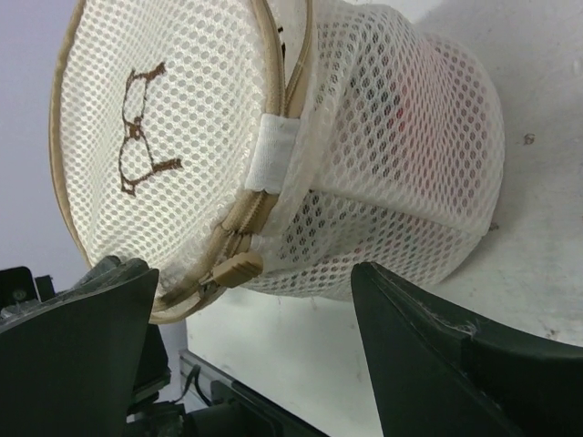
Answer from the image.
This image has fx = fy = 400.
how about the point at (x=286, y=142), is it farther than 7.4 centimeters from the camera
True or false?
True.
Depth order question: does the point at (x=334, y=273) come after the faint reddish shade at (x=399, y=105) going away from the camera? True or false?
True.
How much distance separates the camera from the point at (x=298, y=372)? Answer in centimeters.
The camera sees the point at (x=298, y=372) at a depth of 37.1 centimeters.
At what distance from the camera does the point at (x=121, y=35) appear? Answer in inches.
Relative to the camera, the point at (x=121, y=35) sits at a depth of 6.4 inches.
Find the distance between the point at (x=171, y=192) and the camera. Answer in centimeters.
The point at (x=171, y=192) sits 14.9 centimeters from the camera.
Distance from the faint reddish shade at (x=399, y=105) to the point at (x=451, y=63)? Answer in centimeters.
The distance of the point at (x=451, y=63) from the faint reddish shade at (x=399, y=105) is about 5.1 centimeters.
